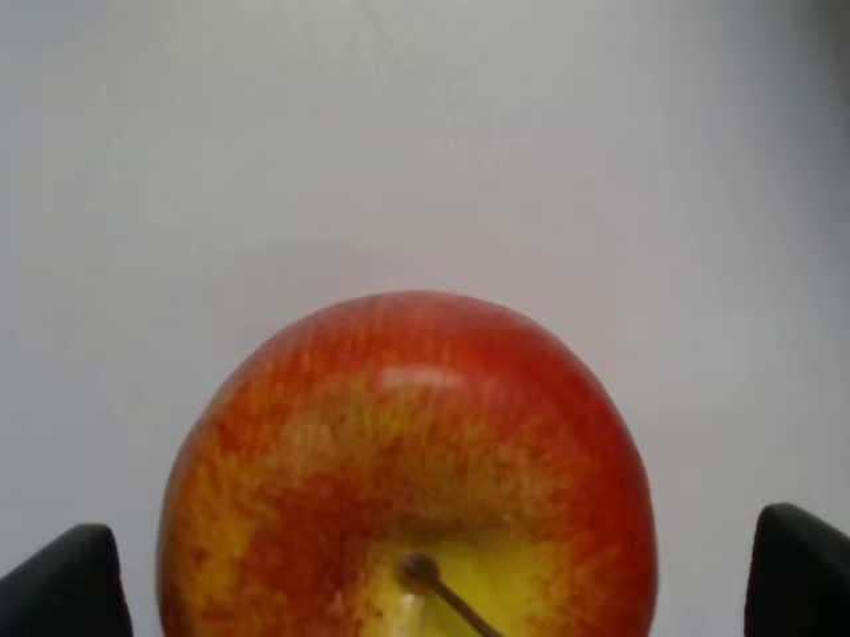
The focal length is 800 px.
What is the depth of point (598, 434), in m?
0.114
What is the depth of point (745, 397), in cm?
17.8
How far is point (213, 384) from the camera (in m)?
0.173
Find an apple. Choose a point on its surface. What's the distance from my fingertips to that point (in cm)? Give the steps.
Where the fingertips would meet: at (452, 529), depth ≈ 12.0 cm
Apple: at (405, 450), depth ≈ 10.8 cm
Ahead = object depth - fingertip depth = 10.8 - 12.0 = -1.2 cm
Right of the fingertips ≈ -0.7 cm
Down from the fingertips ≈ -1.4 cm
Distance = sqrt(ahead^2 + right^2 + down^2) = sqrt((-1.2)^2 + (-0.7)^2 + (-1.4)^2) = 2.0 cm
